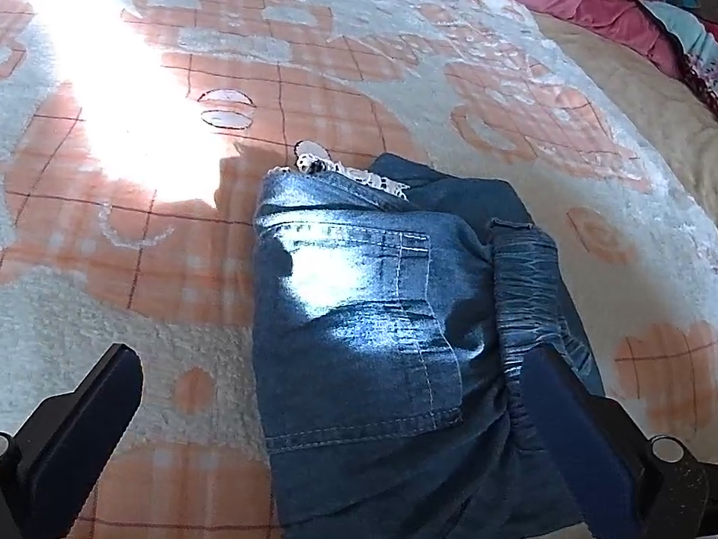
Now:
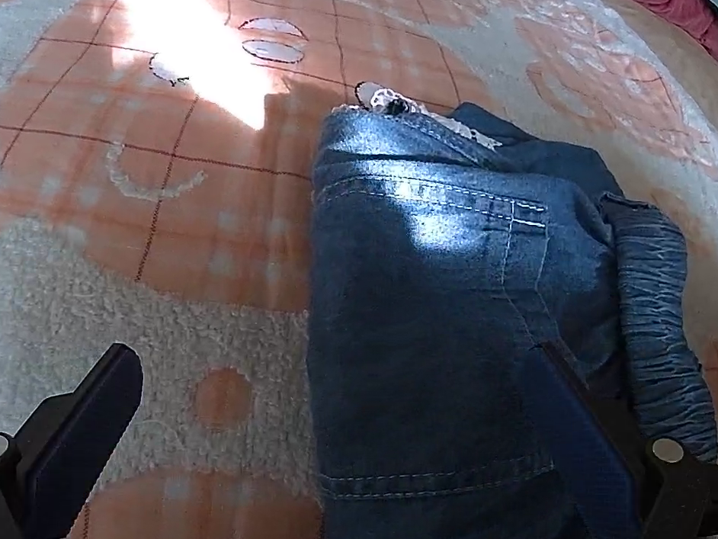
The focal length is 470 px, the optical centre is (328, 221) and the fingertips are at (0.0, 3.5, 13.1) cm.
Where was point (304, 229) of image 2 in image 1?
[249, 264]
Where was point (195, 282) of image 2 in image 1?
[170, 308]
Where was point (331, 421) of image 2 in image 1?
[270, 404]
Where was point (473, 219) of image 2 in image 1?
[370, 250]
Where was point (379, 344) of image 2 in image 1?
[302, 347]
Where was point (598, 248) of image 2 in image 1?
[479, 264]
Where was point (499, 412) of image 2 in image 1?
[386, 385]
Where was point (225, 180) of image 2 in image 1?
[190, 230]
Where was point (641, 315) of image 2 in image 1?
[513, 313]
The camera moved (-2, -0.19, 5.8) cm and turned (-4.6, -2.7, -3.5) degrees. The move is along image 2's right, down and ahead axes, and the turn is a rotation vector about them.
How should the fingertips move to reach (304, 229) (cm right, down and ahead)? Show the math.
Same point in image 1: (249, 264)
Lens distortion: small
Corrected for the turn = (249, 264) rotated by (4.6, 2.7, 3.5) degrees = (271, 222)
Shift in x = 271 − 304 = -33 px
Pixels from centre = 271 − 328 = -57 px
Depth = (focal length × move right − pixels from centre × move ahead) ÷ shift = (470 × (-2) − (-57) × 5.8) ÷ (-33) = (-940 − (-330.6)) ÷ (-33) = -609.4 ÷ (-33) = 18.5 cm
Right of the camera = (x − centre x) × depth ÷ focal length = (304 − 328) × 18.5 ÷ 470 = -0.9 cm
Down from the camera = (y − centre y) × depth ÷ focal length = (229 − 221) × 18.5 ÷ 470 = 0.3 cm
Offset = (right, down, depth) − fingertips = (-0.9, 0.3, 18.5) − (0.0, 3.5, 13.1) = (-0.9, -3.2, 5.4) cm
Between the fingers? no
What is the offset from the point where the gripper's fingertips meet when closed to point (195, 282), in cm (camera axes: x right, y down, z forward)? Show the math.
Same point in image 1: (170, 308)
Lens distortion: too large to triangulate
Depth ≈ 16.3 cm
Right of the camera ≈ -4.8 cm
Down from the camera ≈ 2.2 cm
Offset = (right, down, depth) − fingertips = (-4.8, 2.2, 16.3) − (0.0, 3.5, 13.1) = (-4.8, -1.3, 3.2) cm
Between the fingers? no
